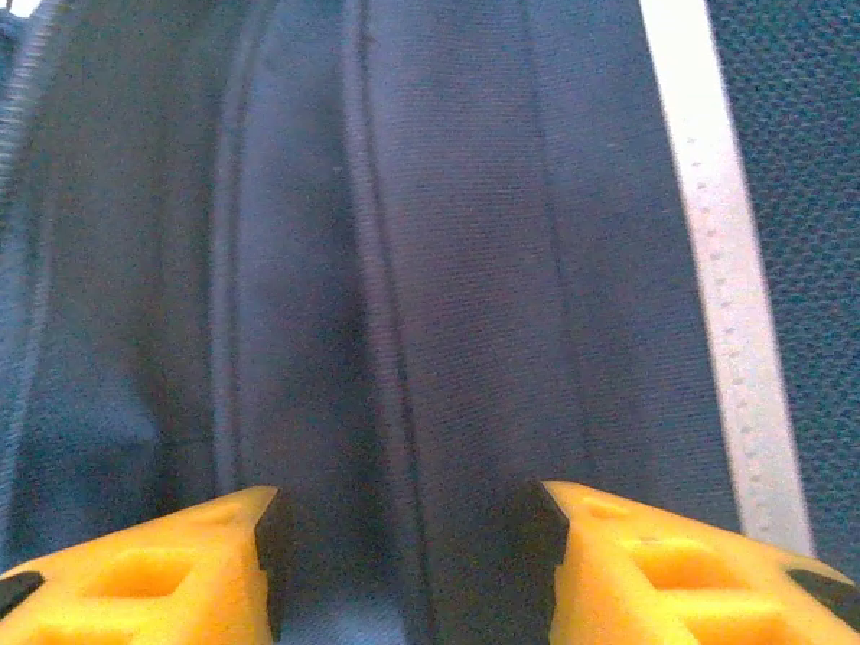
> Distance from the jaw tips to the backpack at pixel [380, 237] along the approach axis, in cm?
1.7 cm
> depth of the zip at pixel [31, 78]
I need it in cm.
9.4 cm
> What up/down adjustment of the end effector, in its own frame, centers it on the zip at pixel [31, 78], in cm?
6.4 cm up
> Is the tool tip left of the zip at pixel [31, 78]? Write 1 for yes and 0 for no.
0
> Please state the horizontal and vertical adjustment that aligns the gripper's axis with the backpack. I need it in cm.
0.5 cm left, 4.2 cm up
